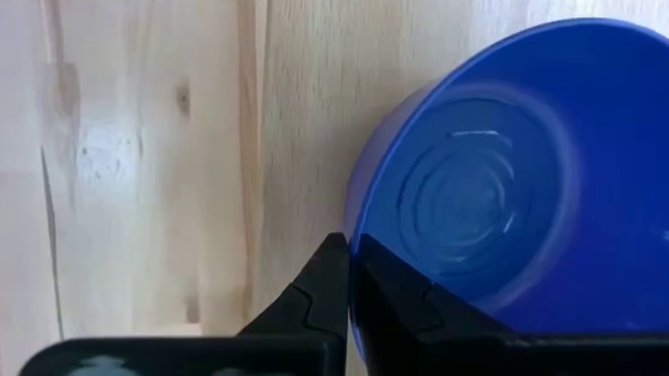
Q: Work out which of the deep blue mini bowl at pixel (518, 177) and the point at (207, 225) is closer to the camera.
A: It's the deep blue mini bowl at pixel (518, 177).
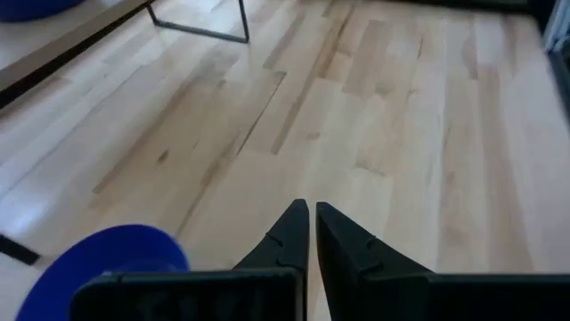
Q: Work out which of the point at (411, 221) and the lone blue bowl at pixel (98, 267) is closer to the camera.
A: It's the lone blue bowl at pixel (98, 267).
